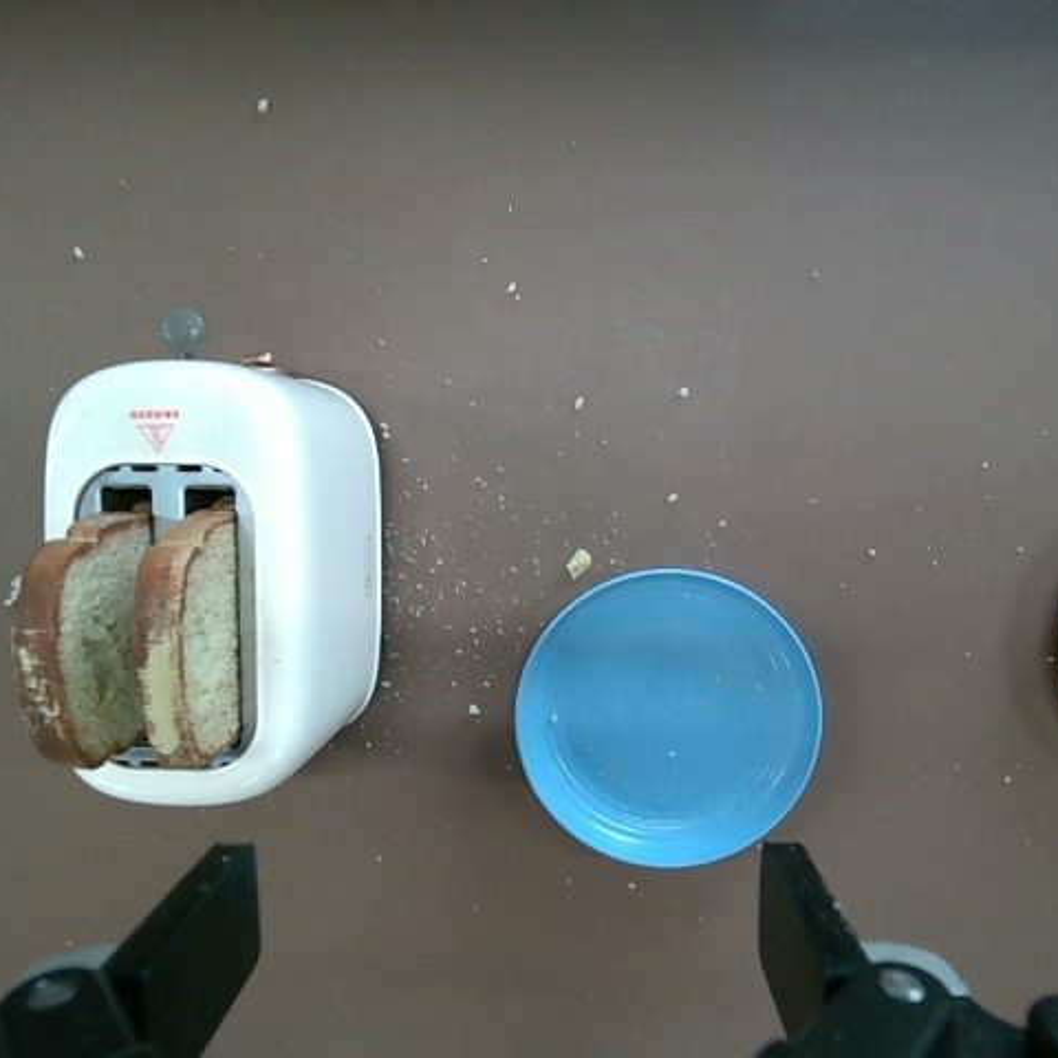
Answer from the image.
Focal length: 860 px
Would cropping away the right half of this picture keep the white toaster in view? yes
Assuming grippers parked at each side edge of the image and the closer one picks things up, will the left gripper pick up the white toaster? yes
